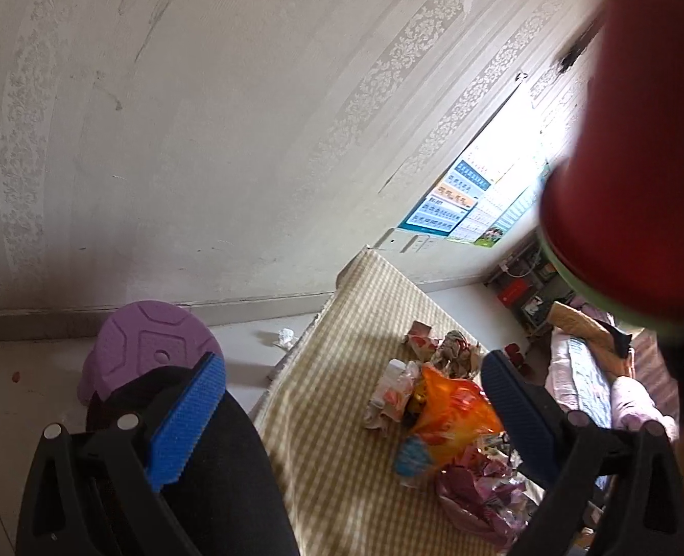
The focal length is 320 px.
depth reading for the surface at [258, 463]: 159 millimeters
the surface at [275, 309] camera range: 905 millimeters
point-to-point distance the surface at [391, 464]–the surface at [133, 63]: 536 millimeters
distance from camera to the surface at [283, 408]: 251 millimeters
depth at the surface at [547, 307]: 2342 millimeters
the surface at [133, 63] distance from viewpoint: 245 millimeters
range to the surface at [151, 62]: 259 millimeters
